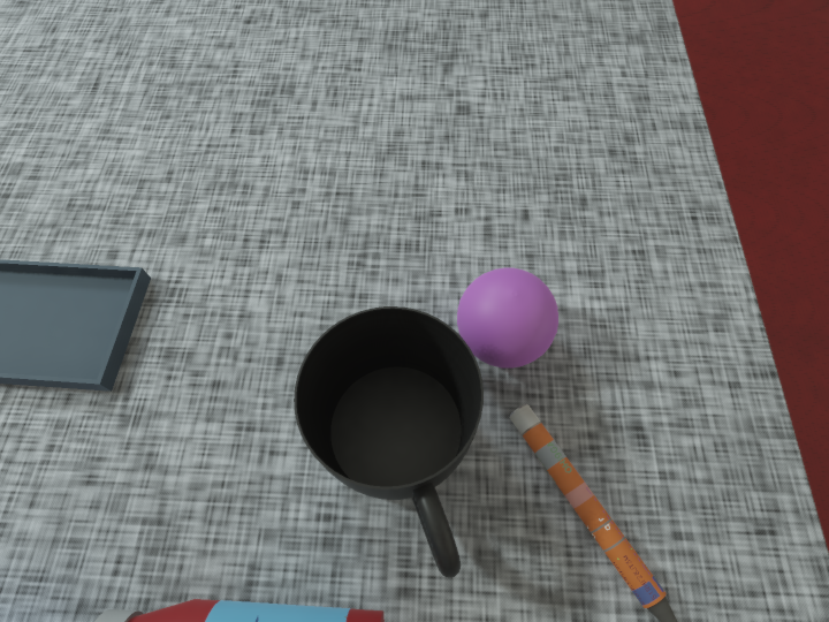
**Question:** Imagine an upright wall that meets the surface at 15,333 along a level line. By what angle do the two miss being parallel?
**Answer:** 90 deg

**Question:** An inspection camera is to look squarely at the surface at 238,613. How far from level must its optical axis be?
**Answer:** 34 deg

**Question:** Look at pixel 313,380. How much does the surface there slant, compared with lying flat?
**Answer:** 88 deg

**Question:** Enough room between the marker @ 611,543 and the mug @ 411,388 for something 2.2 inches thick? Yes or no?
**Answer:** no

